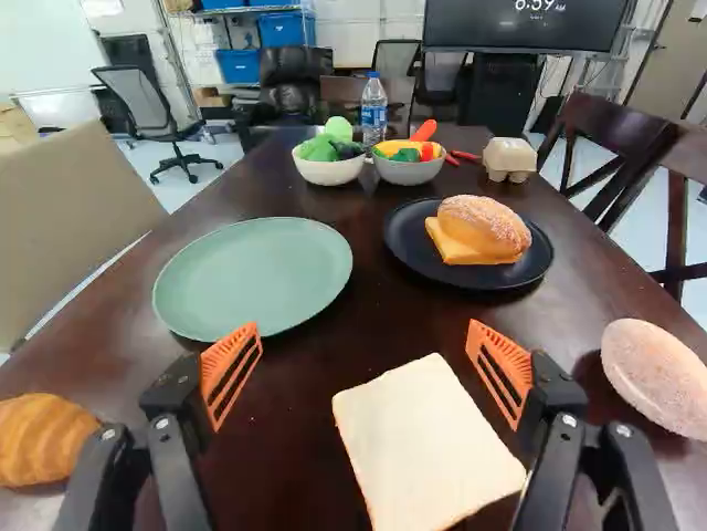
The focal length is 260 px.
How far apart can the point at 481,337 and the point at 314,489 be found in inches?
6.48

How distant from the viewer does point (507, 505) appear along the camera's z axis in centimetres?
18.4

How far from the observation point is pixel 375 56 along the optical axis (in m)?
2.31

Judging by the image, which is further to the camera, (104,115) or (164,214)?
(104,115)

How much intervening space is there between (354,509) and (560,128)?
101.9 cm

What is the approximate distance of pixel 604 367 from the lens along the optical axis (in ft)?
0.80

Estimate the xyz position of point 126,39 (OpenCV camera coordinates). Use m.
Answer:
(-2.921, -2.900, 3.052)

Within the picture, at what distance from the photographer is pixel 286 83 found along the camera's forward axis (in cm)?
239.7

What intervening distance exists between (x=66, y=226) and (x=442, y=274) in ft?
2.41

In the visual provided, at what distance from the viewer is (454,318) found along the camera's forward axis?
12.31 inches

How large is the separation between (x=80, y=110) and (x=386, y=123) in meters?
5.49

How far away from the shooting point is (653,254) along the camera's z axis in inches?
59.85

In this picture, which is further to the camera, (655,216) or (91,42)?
(91,42)

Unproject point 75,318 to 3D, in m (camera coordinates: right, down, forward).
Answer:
(-0.357, 0.052, 0.315)

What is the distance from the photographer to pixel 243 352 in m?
0.16

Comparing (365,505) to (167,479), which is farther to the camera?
(365,505)

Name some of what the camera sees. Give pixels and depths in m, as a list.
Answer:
- bread slice [425, 441]: 0.198 m

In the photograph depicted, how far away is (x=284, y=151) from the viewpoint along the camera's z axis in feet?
2.61
